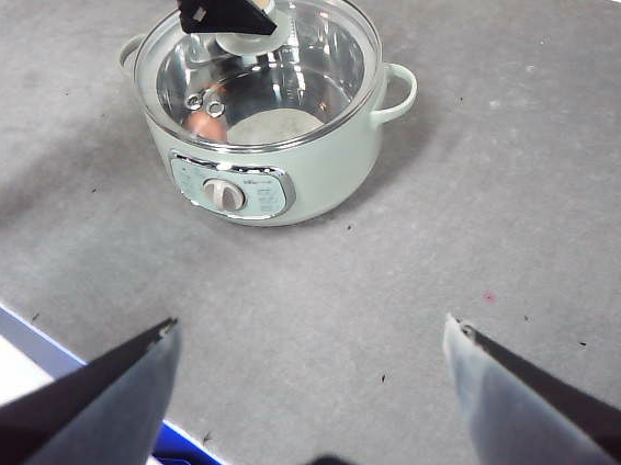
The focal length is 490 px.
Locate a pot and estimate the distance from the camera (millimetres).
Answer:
(292, 181), 450 millimeters
